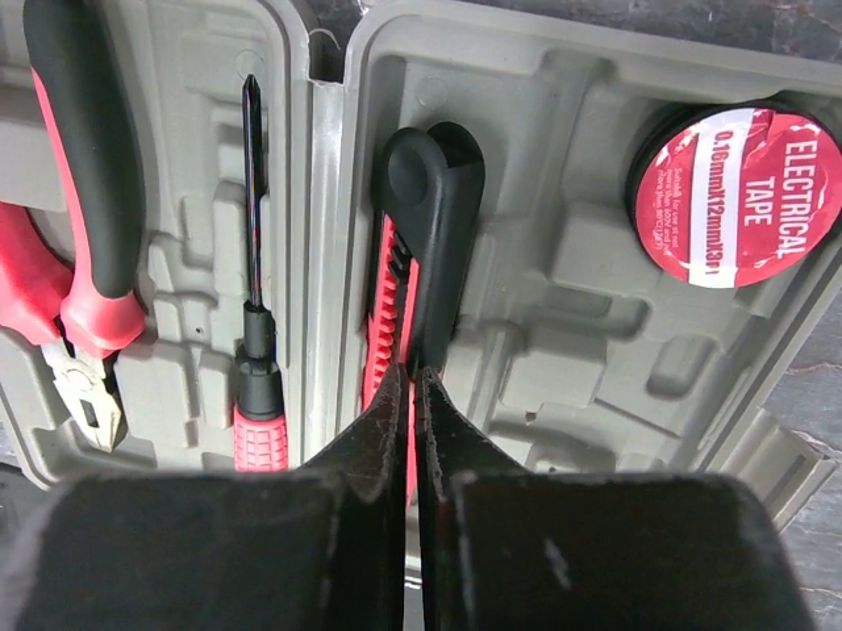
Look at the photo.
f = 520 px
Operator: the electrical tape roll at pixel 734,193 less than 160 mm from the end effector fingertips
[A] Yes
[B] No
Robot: A
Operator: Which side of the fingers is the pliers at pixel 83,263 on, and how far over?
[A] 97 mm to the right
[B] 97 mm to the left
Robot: B
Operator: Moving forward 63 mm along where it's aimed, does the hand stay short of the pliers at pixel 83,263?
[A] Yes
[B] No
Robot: B
